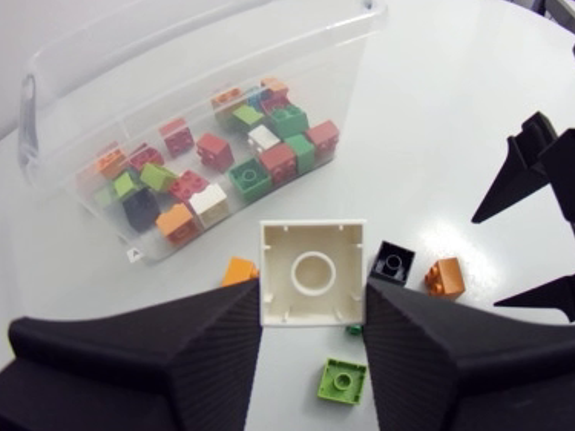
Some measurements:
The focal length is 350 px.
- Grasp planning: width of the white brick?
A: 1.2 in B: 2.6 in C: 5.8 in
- A
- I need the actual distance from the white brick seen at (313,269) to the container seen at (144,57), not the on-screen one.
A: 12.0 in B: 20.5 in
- A
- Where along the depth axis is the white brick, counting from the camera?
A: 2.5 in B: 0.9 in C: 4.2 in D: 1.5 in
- C
